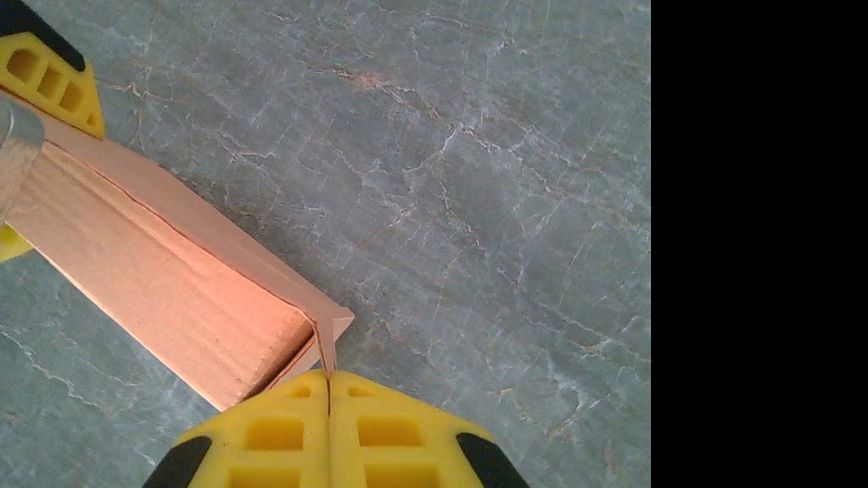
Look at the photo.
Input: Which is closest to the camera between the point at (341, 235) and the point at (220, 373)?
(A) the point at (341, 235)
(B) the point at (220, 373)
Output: B
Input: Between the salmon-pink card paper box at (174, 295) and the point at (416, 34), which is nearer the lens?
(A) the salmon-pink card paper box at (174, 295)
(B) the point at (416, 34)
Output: A
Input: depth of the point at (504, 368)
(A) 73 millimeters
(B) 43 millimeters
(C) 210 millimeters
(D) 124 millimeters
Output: C
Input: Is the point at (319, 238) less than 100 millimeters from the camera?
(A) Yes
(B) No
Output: B
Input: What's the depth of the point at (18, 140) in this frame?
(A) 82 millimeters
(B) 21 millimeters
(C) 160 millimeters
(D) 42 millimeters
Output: A
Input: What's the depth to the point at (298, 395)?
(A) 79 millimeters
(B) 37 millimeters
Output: A
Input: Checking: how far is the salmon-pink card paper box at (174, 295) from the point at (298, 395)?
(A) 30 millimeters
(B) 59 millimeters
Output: B
